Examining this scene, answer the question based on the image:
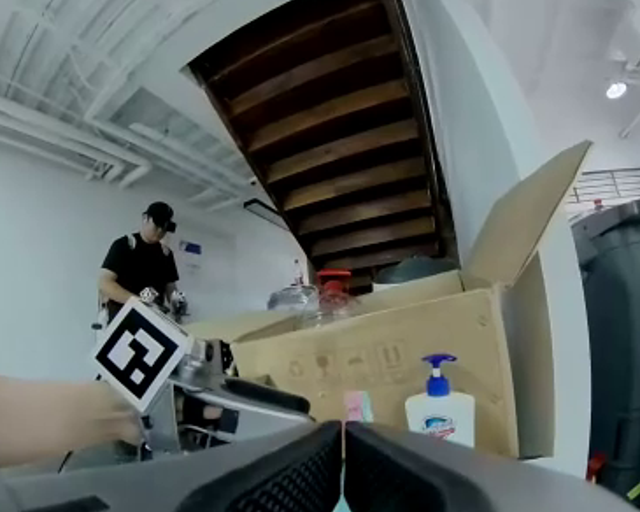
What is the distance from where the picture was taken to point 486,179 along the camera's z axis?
0.83 metres

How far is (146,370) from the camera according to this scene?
0.17m

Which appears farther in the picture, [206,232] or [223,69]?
[206,232]

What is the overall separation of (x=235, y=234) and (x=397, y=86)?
2.55 meters

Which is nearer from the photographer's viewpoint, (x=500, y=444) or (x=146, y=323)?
(x=146, y=323)

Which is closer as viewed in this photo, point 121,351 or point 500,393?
point 121,351

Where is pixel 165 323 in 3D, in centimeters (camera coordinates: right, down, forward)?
(-11.9, 4.9, 18.7)

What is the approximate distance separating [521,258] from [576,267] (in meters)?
0.32

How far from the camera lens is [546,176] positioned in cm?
35.1

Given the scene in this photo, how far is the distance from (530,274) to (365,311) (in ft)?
1.69

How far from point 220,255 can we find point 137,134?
5.195 ft

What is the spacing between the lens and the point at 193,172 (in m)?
2.33

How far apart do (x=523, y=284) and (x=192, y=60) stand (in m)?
2.00

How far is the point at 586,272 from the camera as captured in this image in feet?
1.78

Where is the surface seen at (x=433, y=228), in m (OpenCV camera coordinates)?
(0.908, -0.230, 2.005)

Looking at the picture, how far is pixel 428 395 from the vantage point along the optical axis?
0.980 feet

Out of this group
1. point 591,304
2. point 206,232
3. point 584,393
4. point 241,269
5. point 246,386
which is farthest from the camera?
point 241,269

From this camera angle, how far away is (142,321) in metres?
0.18

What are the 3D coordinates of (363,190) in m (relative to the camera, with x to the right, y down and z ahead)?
(0.314, -0.484, 1.901)

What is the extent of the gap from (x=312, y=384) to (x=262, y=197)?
2.75 meters

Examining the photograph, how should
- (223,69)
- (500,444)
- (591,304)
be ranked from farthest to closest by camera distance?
(223,69)
(591,304)
(500,444)

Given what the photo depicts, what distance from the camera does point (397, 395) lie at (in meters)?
0.36

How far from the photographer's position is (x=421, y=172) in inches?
67.06
